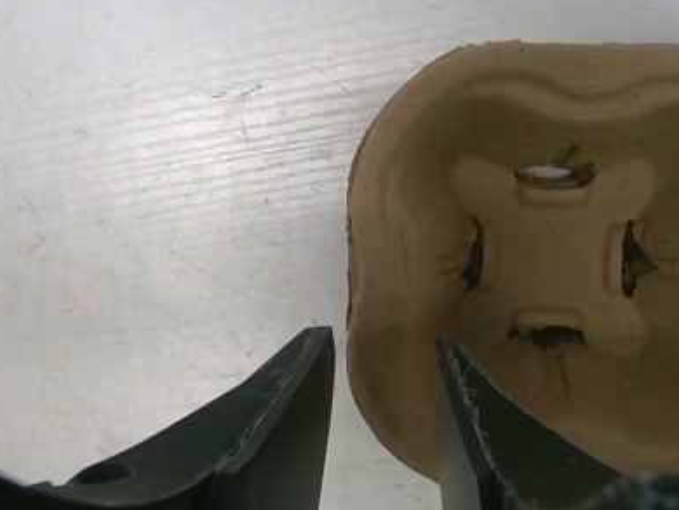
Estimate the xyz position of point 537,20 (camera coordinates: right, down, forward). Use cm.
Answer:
(5.9, -7.0, 19.9)

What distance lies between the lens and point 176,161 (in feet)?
0.71

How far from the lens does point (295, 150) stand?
213mm

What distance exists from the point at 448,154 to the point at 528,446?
0.09 m

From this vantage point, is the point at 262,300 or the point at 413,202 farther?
the point at 262,300

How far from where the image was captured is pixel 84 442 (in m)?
0.24

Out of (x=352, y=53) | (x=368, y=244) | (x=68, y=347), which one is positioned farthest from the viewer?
(x=68, y=347)

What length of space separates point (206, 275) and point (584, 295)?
4.57 inches

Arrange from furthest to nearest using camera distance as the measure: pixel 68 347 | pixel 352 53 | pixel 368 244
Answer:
pixel 68 347, pixel 352 53, pixel 368 244

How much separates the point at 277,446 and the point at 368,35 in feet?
0.48

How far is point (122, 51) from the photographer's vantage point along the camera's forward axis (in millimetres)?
213

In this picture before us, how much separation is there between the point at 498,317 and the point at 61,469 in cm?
15.7

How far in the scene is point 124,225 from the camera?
0.729 ft

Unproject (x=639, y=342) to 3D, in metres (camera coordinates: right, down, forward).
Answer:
(0.081, 0.024, 0.178)

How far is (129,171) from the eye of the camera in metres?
0.22

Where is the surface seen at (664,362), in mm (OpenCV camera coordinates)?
(84, 28, 169)

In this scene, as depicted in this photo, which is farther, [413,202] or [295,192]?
[295,192]

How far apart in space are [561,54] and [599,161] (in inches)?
1.69

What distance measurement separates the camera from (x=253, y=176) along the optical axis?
21.5cm

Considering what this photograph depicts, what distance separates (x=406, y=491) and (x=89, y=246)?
131 mm

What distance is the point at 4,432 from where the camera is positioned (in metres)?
0.24

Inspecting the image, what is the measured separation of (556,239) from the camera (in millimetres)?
185

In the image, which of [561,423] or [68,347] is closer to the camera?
[561,423]
